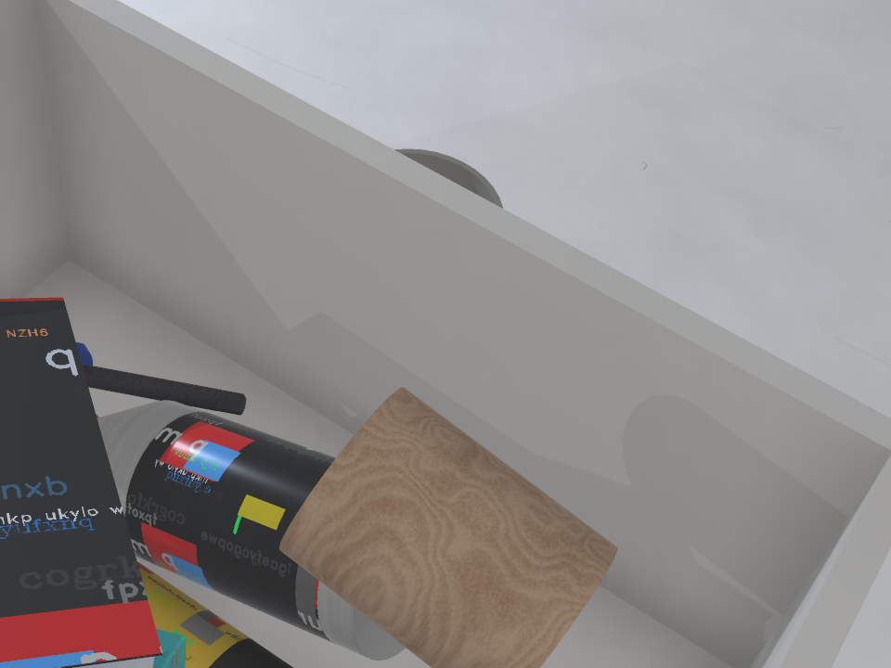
(1) Tell me the distance from the viewpoint to the cylinder at (445, 544).
Solution: 38.8 cm.
(2) From this vantage point, how far off is point (338, 472)?
Solution: 39.2 cm.
(3) Estimate how far from the lens point (116, 378) is.
Solution: 53.6 cm.
(4) Point (632, 597): how much farther than point (314, 571)?
Solution: 17.7 cm.
(5) How much distance separates the camera from point (97, 42)?
Solution: 54.8 cm.
